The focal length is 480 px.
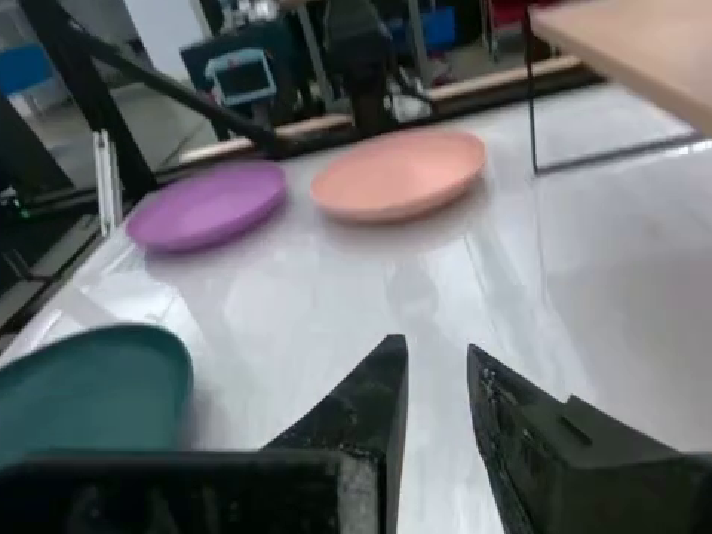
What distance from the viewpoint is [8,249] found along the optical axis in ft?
8.17

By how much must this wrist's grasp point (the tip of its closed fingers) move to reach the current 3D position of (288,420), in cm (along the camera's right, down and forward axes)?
(-5.7, 7.3, 17.9)

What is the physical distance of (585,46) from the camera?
0.28 meters

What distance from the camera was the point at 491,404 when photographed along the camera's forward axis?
0.274ft

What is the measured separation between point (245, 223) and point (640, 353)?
1.257 ft

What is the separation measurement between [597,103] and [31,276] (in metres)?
2.77

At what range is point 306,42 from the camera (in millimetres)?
2584

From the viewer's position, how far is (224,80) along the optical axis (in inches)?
93.67

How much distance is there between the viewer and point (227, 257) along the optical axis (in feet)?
1.59

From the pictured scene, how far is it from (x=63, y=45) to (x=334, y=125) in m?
0.35

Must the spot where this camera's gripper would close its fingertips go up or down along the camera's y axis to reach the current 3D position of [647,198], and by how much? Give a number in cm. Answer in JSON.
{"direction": "up", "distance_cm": 7.7}

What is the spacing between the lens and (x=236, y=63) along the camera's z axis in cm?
234.6

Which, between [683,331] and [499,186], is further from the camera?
[499,186]

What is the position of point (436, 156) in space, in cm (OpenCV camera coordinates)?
(9.4, -12.7, 54.6)

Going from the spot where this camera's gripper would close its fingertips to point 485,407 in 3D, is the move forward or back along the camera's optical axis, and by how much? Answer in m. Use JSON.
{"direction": "back", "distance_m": 0.022}

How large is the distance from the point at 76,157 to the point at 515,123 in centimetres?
390.1

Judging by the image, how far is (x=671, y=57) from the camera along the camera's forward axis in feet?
0.70

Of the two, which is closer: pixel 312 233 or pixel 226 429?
pixel 226 429

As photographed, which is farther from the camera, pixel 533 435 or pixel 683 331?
pixel 683 331

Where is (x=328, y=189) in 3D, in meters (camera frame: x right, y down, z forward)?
(-0.029, -0.086, 0.532)

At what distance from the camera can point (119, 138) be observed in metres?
0.66

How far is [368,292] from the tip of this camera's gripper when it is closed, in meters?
0.27

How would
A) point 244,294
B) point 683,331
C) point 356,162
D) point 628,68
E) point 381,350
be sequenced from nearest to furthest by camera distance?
point 381,350
point 628,68
point 683,331
point 244,294
point 356,162

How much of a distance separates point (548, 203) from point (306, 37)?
248.4 cm

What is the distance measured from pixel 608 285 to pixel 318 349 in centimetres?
20.3

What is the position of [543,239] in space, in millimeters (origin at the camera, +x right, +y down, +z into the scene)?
(151, -22, 375)

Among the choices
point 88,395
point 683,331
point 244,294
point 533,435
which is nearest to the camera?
point 533,435
